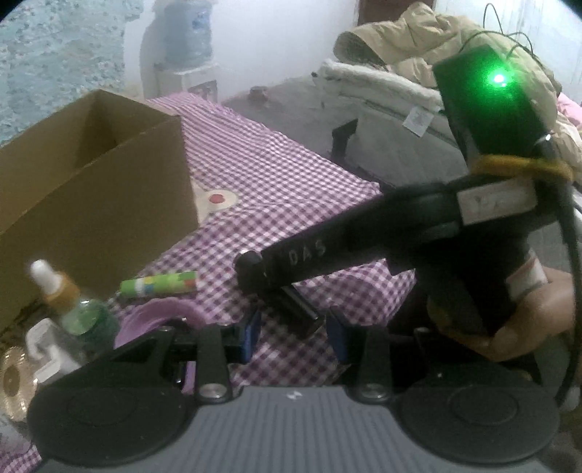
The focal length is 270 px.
Tell me the distance from the camera to point <136, 146>.
5.7 inches
What depth would a depth sensor at the camera report for point <252, 373>?
6.7 inches
Calculate the distance from point <355, 255> to point <252, 373>.
4.4 inches
how much farther is point <118, 86> compared to point <355, 255>
35.7 inches
is point <256, 18> behind point <325, 42> depth-wise
Answer yes or no.
no
How far from the camera would you say point <481, 132> is?
3.3 inches
